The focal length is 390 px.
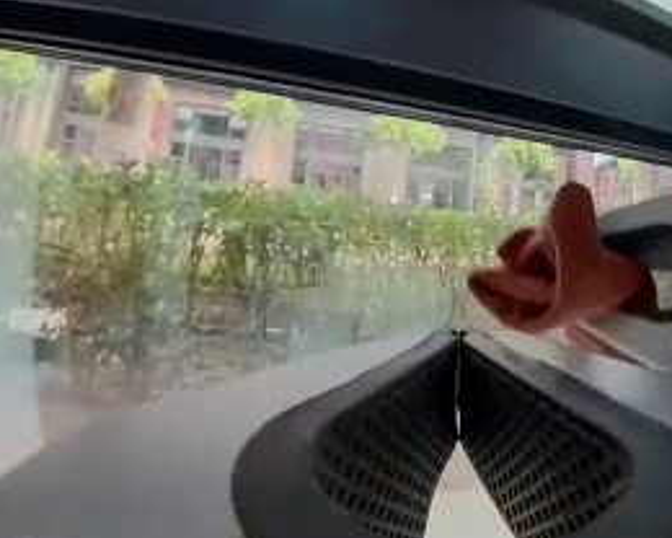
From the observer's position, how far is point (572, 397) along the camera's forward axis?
0.239 feet

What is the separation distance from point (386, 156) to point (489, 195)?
9.2cm

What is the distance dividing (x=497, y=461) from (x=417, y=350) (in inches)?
1.50

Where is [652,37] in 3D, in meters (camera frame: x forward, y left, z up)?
(0.184, -0.223, 0.156)

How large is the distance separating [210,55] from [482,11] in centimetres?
16.3

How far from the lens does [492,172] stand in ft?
0.956

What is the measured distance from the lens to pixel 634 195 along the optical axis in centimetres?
31.3

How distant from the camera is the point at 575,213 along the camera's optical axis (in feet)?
0.550

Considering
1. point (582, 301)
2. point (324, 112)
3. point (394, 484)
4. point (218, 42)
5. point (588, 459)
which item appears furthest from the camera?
point (324, 112)

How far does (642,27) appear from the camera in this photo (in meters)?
0.179

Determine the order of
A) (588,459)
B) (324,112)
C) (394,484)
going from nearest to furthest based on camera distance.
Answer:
1. (588,459)
2. (394,484)
3. (324,112)

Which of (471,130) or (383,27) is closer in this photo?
(383,27)

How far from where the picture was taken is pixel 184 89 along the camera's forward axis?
259mm

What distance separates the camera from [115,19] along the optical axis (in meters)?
0.191

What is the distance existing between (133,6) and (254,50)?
72 millimetres

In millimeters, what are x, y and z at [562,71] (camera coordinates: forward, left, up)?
(187, -134, 115)

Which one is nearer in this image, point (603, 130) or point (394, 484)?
point (394, 484)

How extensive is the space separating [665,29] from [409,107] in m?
0.203

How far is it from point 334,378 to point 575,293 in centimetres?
12.5

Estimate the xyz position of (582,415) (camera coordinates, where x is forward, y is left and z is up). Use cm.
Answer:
(6.7, -4.4, -3.1)

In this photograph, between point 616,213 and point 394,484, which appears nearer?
point 394,484

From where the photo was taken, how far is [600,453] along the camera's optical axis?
6.2 cm

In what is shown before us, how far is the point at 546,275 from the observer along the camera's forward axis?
17.9 centimetres
